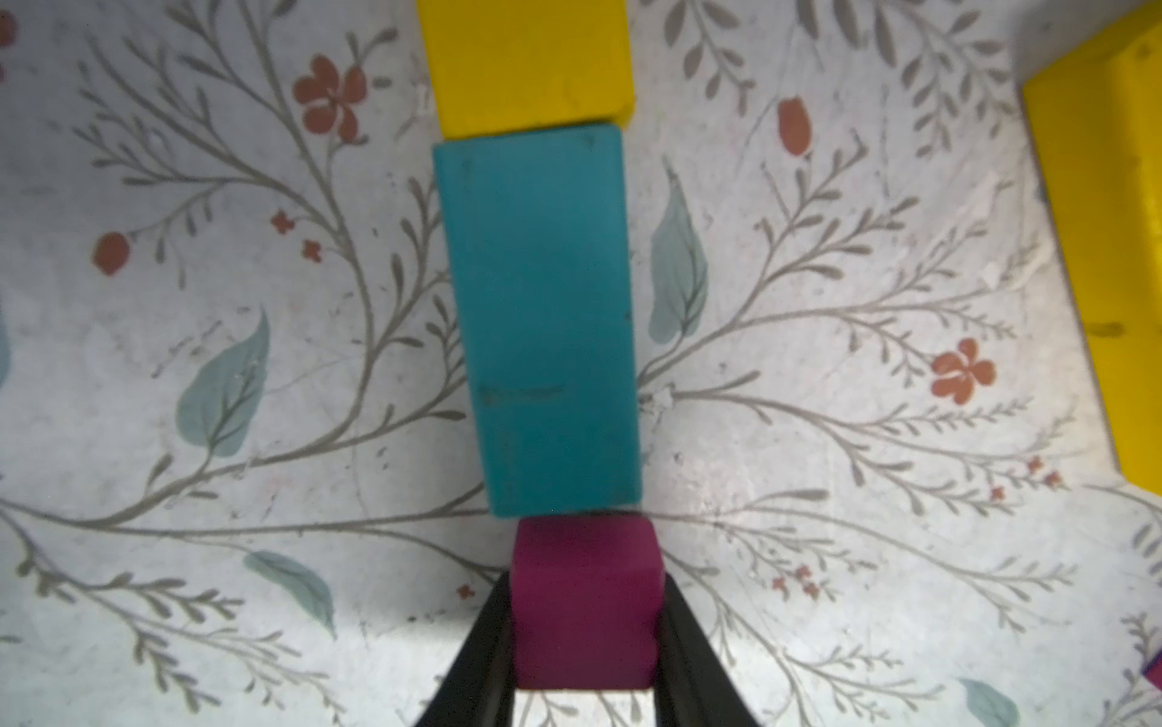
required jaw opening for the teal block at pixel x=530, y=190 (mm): 28
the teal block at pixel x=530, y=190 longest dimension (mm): 59
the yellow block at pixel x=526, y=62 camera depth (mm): 58
